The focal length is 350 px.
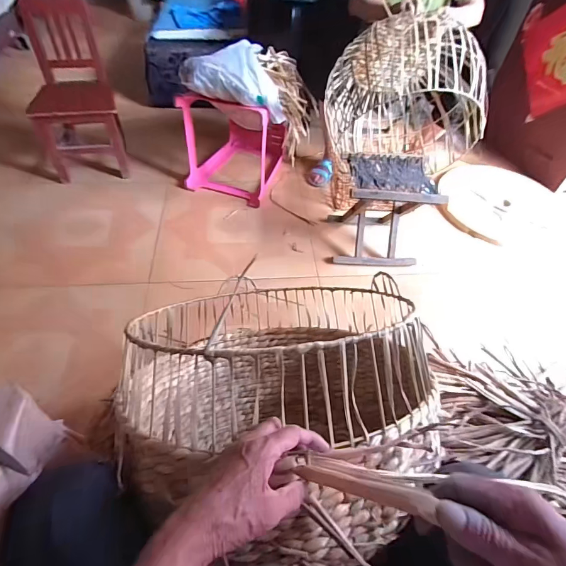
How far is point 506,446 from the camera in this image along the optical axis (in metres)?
0.798

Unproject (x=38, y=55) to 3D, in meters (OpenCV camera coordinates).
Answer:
(-0.952, -0.885, 1.388)

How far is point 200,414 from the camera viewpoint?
0.808m

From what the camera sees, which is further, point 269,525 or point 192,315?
point 192,315

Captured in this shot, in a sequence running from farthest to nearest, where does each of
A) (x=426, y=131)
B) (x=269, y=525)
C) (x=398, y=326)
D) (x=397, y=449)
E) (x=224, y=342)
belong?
(x=426, y=131)
(x=224, y=342)
(x=398, y=326)
(x=397, y=449)
(x=269, y=525)

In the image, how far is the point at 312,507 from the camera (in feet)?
1.222

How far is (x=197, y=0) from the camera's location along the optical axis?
6.403 feet

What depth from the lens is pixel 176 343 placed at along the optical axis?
0.756m

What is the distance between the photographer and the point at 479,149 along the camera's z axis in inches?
74.21

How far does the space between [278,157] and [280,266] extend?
67.4 cm

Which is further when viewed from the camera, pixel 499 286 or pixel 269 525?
pixel 499 286

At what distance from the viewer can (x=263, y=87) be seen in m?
1.240

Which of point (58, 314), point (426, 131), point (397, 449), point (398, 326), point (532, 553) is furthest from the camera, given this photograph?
point (426, 131)

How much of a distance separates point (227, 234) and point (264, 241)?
0.148 m

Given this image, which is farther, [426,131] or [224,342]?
[426,131]

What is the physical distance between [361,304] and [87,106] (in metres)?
1.276

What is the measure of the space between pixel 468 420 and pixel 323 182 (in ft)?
3.648

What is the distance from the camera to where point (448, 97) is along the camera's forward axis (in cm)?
137.5

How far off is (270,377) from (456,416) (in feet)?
1.590

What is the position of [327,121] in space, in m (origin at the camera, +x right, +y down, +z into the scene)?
(0.163, -0.593, 1.299)

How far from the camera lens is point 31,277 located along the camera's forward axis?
3.694 feet

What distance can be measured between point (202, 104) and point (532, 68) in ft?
5.094

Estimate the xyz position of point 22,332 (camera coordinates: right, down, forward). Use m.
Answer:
(-0.785, 0.151, 1.053)
